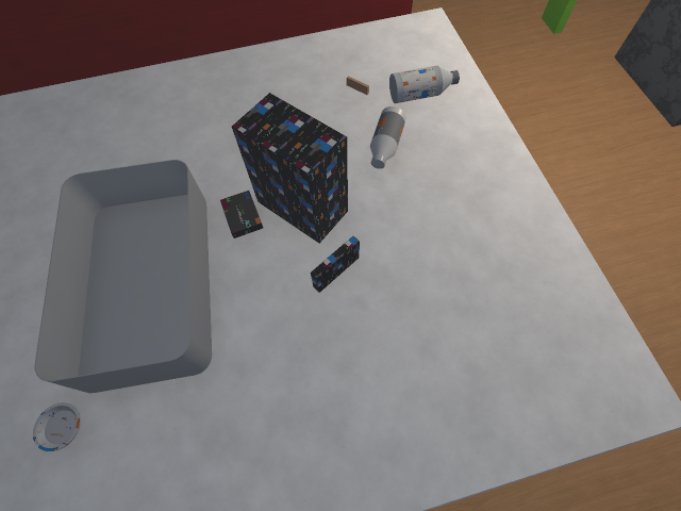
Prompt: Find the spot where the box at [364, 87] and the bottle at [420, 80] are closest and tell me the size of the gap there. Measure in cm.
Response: 4.8 centimeters

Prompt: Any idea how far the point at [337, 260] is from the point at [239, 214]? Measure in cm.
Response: 24.0 centimeters

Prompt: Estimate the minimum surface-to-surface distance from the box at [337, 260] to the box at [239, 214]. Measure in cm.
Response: 16.6 centimeters

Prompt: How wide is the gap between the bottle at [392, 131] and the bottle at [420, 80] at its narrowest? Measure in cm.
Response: 5.0 centimeters

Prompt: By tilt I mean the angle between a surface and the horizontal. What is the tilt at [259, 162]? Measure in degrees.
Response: 90°

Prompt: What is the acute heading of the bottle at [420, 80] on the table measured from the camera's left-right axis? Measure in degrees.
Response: 13°

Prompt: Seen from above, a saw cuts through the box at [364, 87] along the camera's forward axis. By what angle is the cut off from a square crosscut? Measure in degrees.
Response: 35°

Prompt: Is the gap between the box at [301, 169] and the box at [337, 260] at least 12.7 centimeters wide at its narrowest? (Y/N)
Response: N

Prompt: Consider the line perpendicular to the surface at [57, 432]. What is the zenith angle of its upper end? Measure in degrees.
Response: 0°

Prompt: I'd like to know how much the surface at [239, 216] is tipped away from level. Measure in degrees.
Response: 0°

